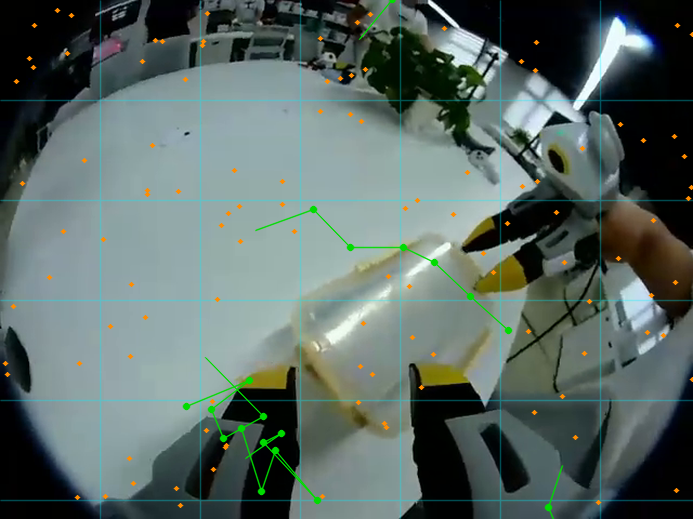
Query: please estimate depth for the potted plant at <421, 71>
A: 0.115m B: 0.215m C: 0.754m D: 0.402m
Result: D: 0.402m
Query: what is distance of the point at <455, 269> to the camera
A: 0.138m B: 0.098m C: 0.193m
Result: C: 0.193m
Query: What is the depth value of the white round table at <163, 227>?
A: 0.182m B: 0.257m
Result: A: 0.182m
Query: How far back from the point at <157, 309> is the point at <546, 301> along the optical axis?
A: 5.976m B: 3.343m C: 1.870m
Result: C: 1.870m
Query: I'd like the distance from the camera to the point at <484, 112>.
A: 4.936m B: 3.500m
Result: B: 3.500m
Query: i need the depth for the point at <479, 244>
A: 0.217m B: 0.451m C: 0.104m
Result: A: 0.217m
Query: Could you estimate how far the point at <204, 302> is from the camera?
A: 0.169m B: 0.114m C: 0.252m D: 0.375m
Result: A: 0.169m
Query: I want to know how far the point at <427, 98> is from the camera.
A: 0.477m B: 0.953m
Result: A: 0.477m
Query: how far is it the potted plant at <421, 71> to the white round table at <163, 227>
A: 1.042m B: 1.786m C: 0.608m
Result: C: 0.608m
